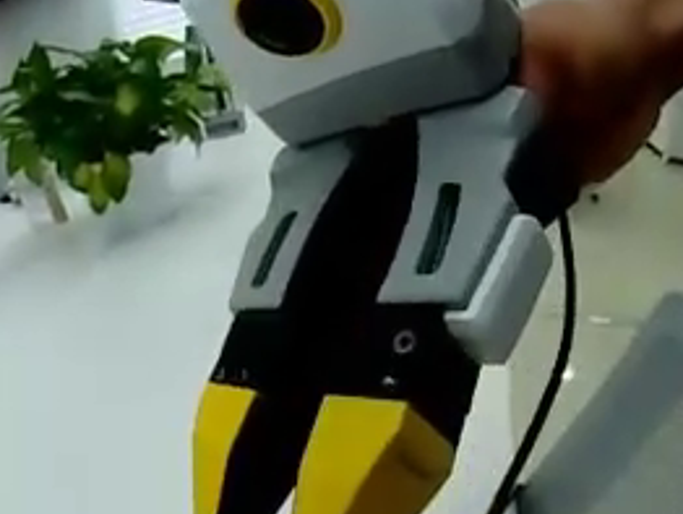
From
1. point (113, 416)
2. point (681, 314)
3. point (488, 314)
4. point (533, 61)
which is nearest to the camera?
point (488, 314)

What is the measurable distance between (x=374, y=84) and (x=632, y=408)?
0.744ft

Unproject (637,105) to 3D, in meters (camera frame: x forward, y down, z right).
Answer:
(0.174, -0.061, 0.105)

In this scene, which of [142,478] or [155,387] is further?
[155,387]

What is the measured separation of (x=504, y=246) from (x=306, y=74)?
2.78 inches

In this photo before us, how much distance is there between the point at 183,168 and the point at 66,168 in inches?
19.20

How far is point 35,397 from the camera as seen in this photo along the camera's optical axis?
0.450 meters

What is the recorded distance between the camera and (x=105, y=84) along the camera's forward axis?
0.706 meters

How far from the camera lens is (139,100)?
724 mm

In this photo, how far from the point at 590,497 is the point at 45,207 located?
976 mm

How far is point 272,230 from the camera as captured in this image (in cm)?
16.1

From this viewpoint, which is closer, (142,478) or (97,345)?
(142,478)

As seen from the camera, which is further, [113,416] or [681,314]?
[113,416]

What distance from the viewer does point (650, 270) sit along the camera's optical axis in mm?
2411

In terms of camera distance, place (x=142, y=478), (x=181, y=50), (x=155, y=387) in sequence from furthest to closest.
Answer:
(x=181, y=50) → (x=155, y=387) → (x=142, y=478)

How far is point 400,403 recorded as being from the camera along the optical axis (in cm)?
10.2

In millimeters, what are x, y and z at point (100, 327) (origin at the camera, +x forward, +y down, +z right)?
(560, 68, -262)

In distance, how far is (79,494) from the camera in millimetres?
334

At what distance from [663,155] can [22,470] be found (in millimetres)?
4997

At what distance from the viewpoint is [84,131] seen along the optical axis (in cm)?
70.9

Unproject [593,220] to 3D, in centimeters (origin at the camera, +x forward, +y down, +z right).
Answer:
(296.4, -28.7, 143.8)

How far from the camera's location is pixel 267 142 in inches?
52.00

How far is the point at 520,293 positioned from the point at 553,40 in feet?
0.320
